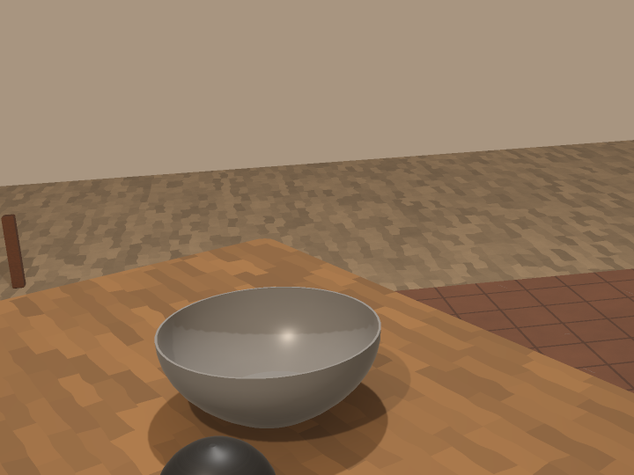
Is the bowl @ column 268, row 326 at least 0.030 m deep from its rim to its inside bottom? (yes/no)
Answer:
Yes.
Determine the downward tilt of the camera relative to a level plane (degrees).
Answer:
17 deg.
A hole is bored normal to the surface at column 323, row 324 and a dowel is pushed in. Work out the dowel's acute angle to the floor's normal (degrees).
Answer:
60 deg.
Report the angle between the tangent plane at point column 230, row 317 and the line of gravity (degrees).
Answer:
22 deg.
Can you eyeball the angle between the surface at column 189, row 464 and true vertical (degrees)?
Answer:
65 deg.
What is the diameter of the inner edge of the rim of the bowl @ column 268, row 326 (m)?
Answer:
0.156 m.
